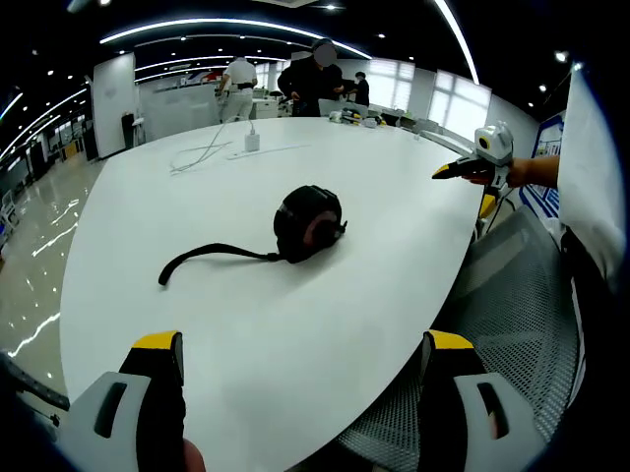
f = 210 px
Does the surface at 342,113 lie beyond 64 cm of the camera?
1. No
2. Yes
2
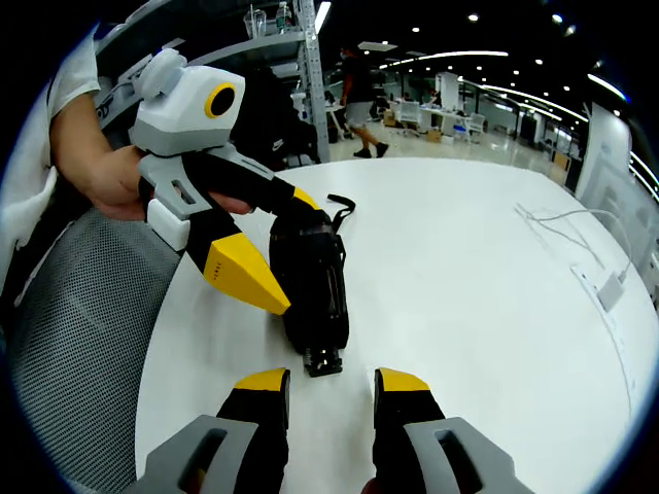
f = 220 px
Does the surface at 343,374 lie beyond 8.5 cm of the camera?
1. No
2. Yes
2
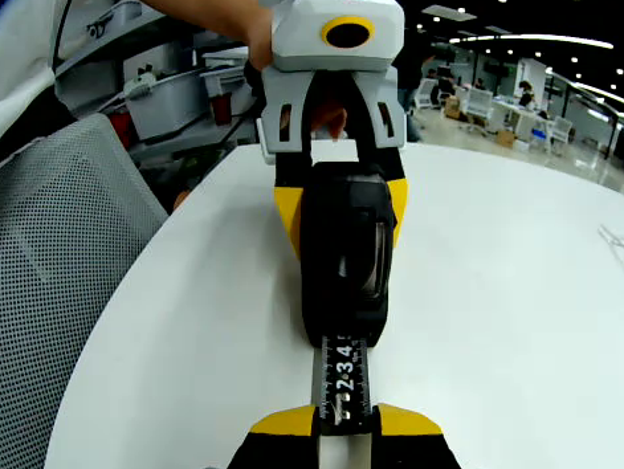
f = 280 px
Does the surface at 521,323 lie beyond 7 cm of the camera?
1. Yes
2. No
1
